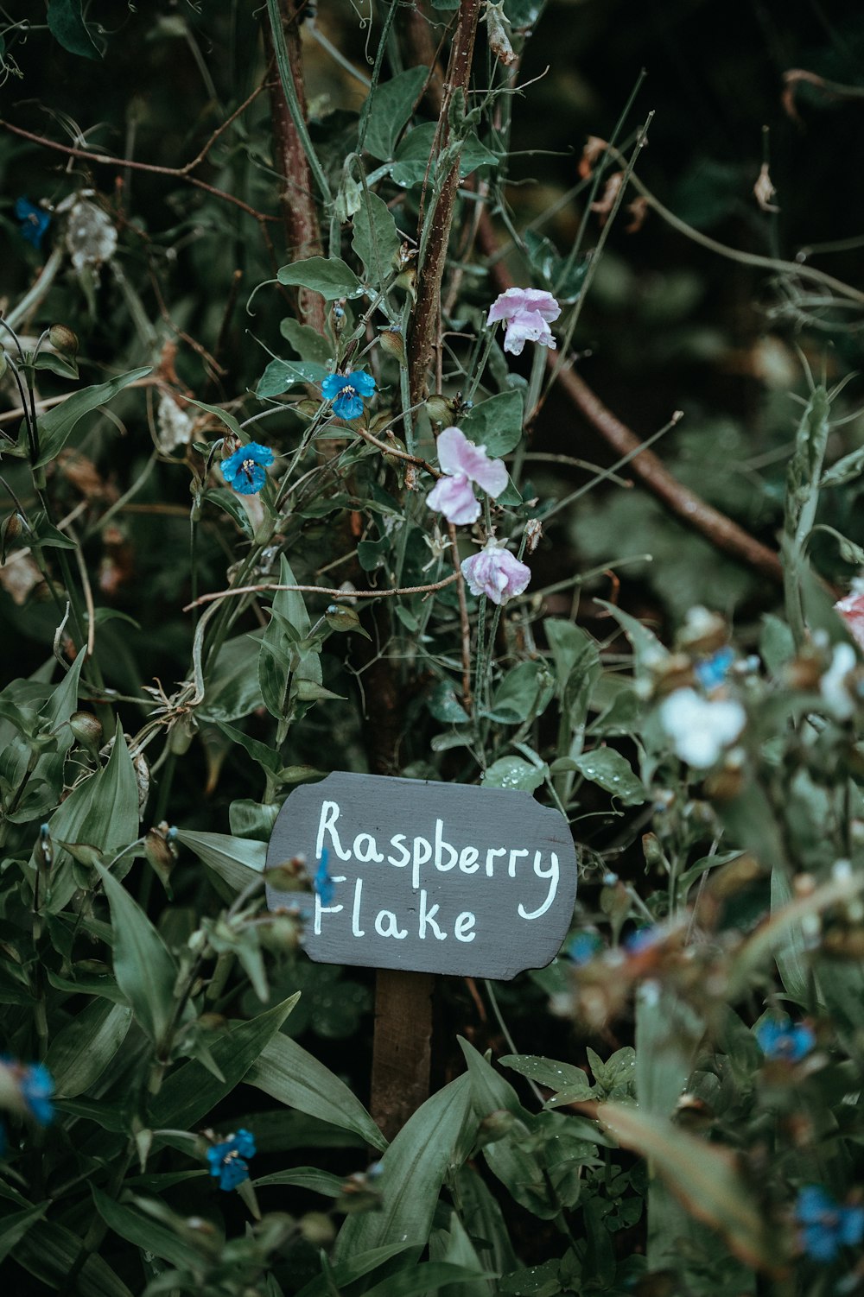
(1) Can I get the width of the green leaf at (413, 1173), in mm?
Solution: Maybe 37 mm.
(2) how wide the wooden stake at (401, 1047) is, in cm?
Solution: It's about 3.1 cm across.
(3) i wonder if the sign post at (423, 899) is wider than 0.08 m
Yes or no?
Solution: Yes
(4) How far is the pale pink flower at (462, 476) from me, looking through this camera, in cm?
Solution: The camera is 62.5 cm from the pale pink flower at (462, 476).
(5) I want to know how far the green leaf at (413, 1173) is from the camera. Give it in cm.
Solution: 64.7 cm, roughly.
